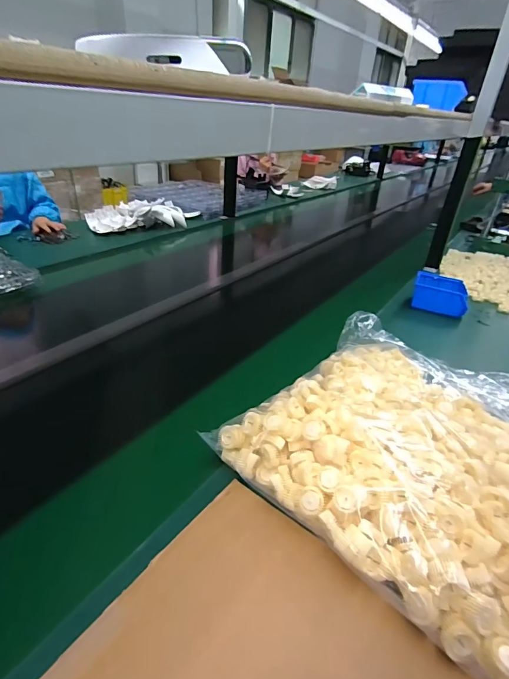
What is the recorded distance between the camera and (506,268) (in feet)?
4.43

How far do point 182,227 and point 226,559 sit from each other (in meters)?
1.38

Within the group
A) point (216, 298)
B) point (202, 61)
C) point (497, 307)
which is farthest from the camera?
point (216, 298)

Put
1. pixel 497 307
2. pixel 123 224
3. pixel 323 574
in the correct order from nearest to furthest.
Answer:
pixel 323 574 → pixel 497 307 → pixel 123 224

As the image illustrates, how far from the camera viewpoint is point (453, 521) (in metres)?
0.42

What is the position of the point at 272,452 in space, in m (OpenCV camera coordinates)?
(0.024, 0.150, 0.501)

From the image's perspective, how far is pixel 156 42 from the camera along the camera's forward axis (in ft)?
1.52

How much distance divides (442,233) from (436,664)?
122.5cm

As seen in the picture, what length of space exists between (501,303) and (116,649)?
1.19 meters

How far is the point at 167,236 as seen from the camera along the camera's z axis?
5.097 feet

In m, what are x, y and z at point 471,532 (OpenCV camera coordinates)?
(0.231, 0.205, 0.404)

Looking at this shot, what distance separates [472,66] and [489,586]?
5.621 feet

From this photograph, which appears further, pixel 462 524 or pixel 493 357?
pixel 493 357

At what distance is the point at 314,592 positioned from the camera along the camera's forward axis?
0.39 m

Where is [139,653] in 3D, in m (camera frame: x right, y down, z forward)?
(-0.105, 0.287, 0.342)

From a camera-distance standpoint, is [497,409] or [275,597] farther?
[497,409]

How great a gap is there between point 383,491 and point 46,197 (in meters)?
1.73

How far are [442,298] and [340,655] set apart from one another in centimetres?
86.1

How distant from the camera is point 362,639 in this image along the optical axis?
36.3 cm

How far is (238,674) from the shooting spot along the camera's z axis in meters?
0.33

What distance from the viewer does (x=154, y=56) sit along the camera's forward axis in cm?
46.2

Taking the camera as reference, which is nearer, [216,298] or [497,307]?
[497,307]

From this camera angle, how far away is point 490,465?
0.50m
